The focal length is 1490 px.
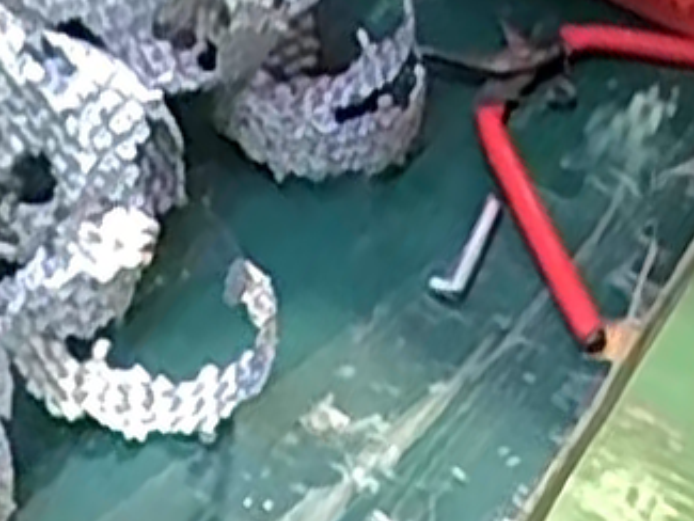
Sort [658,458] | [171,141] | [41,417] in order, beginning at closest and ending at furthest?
[41,417] → [171,141] → [658,458]

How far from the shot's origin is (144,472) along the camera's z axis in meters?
0.387

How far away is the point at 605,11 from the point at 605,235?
110 mm

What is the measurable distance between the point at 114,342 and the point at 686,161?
7.26 inches

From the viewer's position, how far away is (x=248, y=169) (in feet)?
1.496

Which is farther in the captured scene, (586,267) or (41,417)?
(586,267)

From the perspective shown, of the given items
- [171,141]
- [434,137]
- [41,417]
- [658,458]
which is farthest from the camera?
[658,458]

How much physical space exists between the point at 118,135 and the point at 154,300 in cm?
5.7

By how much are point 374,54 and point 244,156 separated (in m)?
0.054

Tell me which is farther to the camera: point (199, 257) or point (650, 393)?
point (650, 393)

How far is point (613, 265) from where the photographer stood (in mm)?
433

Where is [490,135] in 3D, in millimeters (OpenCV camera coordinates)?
(44, -39, 463)

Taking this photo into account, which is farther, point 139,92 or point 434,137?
point 434,137

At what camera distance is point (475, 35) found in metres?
0.506

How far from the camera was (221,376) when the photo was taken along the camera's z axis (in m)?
0.402

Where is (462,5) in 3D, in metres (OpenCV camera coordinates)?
(0.040, -0.088, 0.514)

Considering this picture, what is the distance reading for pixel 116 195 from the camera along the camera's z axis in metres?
0.392

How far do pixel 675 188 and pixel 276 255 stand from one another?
0.124 meters

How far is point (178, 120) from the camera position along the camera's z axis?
42.8 cm

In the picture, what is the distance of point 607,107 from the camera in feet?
1.561

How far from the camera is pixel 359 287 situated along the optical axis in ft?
1.416

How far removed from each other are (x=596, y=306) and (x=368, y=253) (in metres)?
0.070

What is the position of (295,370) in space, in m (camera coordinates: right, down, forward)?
(-0.014, 0.030, 0.410)
